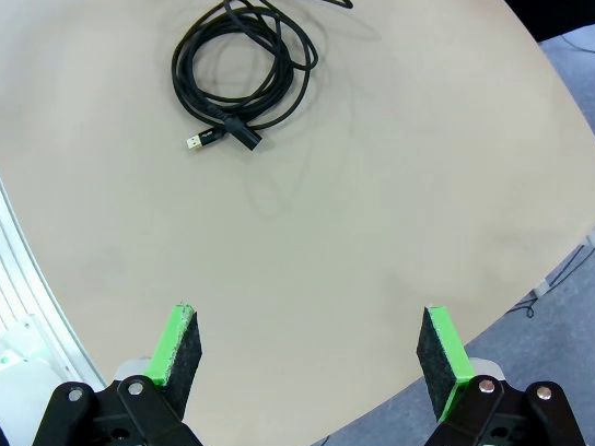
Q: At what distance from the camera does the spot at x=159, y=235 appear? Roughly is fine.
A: 36 centimetres.
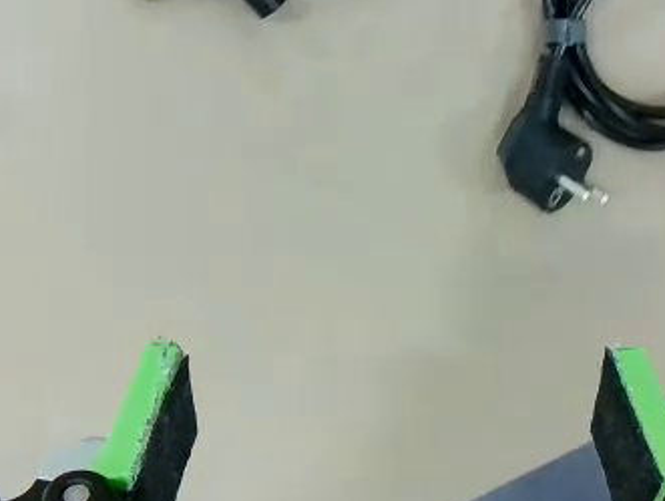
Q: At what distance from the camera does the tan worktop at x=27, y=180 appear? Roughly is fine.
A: 33 centimetres.
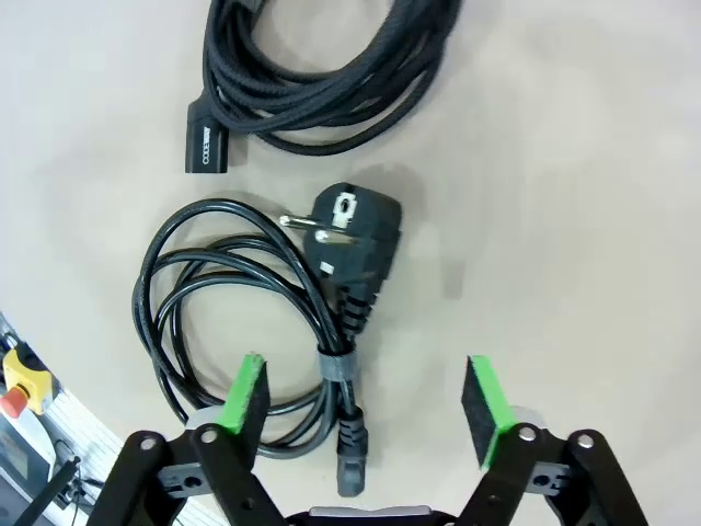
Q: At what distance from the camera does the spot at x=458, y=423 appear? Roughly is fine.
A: 20 centimetres.
